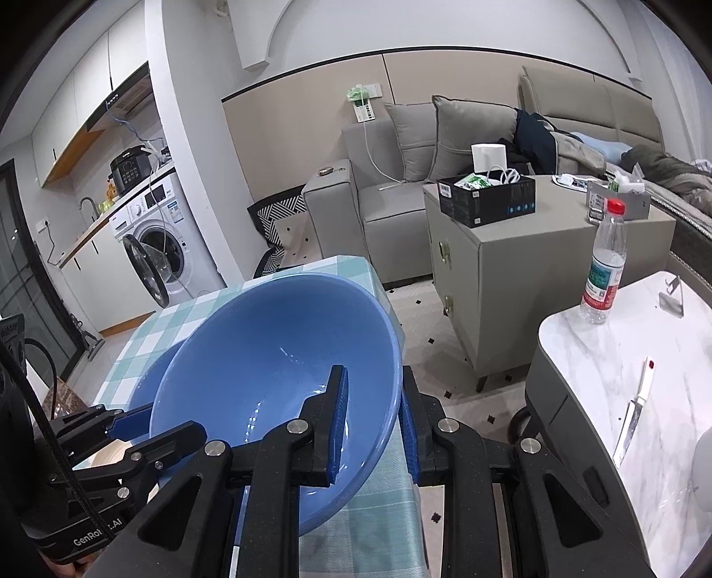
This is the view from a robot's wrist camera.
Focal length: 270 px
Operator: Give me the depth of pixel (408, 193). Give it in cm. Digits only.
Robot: 116.9
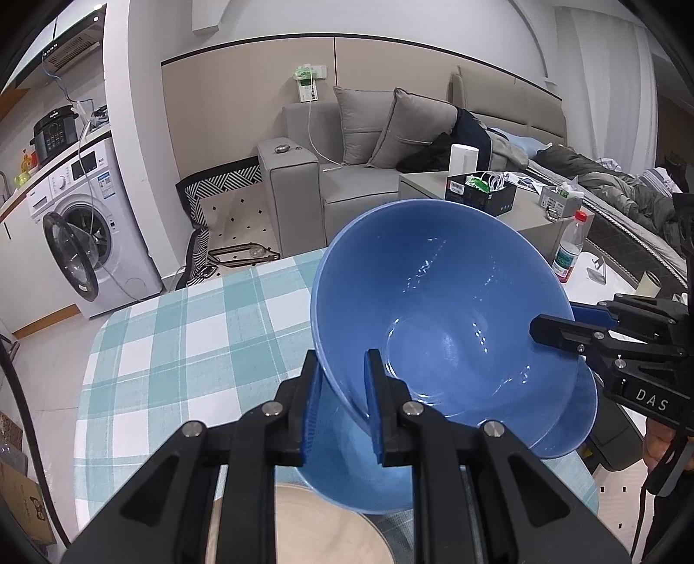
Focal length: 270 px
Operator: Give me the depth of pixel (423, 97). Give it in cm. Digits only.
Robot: 101.2
